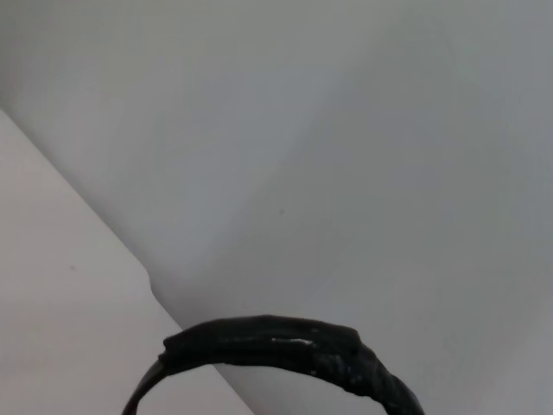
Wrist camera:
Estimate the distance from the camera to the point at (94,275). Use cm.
About 52.4 centimeters
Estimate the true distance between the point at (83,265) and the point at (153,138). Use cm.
About 17.6 centimeters
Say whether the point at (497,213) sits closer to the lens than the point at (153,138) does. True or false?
True
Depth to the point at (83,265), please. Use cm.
About 52.8 centimeters
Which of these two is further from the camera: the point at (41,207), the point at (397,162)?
The point at (41,207)
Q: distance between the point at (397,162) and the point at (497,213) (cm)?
About 9.5 centimeters
